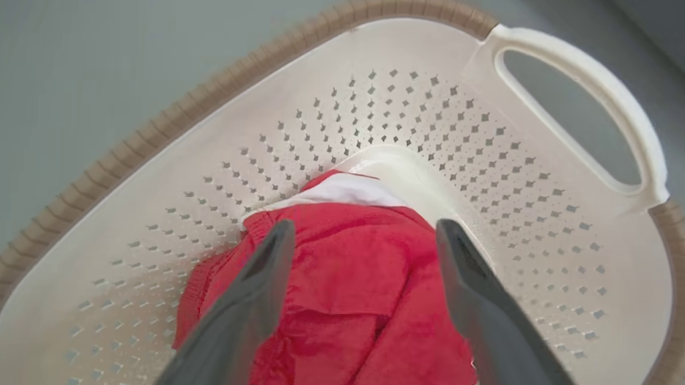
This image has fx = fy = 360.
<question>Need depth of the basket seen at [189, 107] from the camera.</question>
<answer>I'd say 158 millimetres.</answer>
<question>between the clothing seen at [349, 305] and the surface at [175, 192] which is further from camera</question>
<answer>The clothing seen at [349, 305] is farther.</answer>
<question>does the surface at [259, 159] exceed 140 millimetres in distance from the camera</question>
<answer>yes</answer>
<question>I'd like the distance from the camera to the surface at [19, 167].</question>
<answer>I'd estimate 295 millimetres.</answer>
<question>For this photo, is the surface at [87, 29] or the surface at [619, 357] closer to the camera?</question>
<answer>The closer one is the surface at [619, 357].</answer>
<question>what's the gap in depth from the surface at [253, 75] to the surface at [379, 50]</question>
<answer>34 millimetres behind.</answer>
